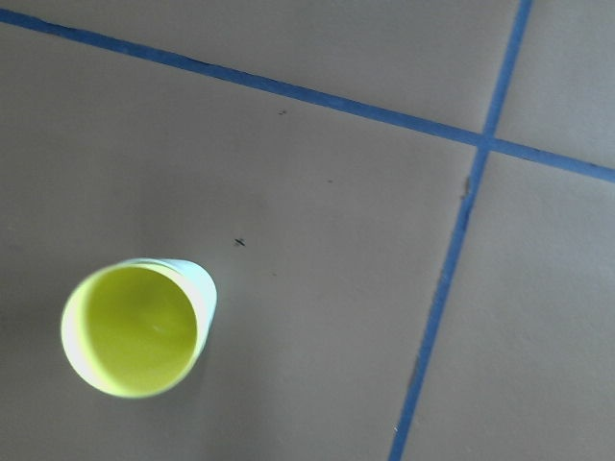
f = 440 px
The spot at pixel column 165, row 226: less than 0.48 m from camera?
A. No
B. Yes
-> B. Yes
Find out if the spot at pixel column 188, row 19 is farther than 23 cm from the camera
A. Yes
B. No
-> A. Yes
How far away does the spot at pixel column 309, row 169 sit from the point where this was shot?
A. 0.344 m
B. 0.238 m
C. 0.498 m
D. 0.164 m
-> A. 0.344 m
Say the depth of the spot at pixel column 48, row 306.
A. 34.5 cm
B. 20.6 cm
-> A. 34.5 cm
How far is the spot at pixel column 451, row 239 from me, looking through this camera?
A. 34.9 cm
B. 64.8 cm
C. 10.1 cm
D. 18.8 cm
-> A. 34.9 cm
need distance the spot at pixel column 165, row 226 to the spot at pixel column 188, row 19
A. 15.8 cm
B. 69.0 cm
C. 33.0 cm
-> A. 15.8 cm
